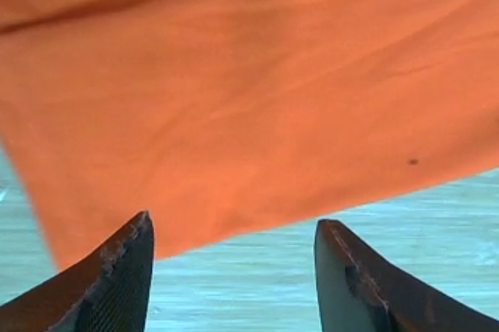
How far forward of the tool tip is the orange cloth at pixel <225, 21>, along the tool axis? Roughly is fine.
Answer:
4 inches
